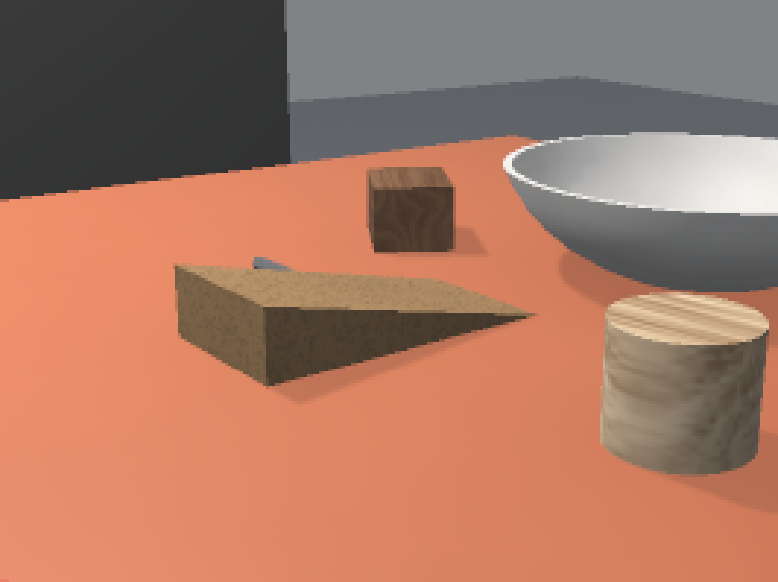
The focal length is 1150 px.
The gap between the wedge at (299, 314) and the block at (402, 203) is 1.4 inches.
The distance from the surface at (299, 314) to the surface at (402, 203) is 5.0 inches.
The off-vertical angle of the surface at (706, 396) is 0 deg.
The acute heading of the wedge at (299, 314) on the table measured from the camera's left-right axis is 36 deg.
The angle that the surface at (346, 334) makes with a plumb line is 0 deg.
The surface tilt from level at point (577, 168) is 57 deg.
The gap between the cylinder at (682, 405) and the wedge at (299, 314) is 2.7 inches.
